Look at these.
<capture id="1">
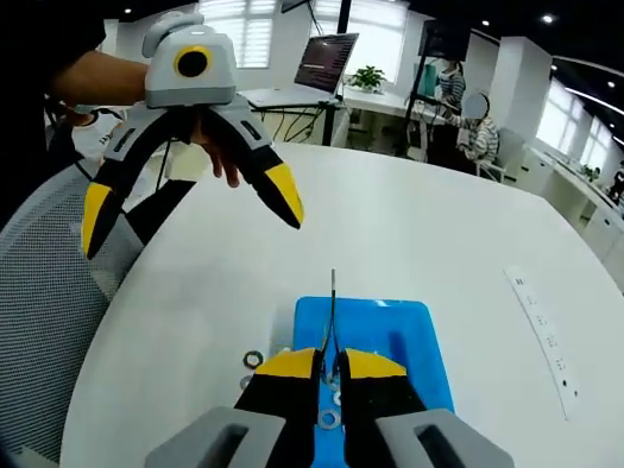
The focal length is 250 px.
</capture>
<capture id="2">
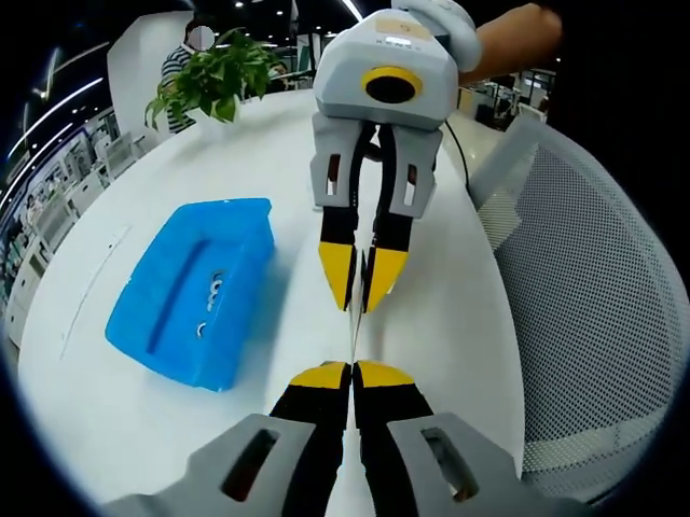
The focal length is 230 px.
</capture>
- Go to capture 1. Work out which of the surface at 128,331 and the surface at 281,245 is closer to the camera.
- The surface at 128,331.
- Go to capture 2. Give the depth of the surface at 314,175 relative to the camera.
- 13.5 cm.
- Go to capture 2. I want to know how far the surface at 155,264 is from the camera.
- 16.6 cm.
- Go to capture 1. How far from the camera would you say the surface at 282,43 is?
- 316.3 cm.
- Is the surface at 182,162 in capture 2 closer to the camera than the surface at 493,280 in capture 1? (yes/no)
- No.
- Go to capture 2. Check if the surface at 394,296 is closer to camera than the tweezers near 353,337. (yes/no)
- No.
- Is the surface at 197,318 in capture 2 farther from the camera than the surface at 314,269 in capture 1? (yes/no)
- No.
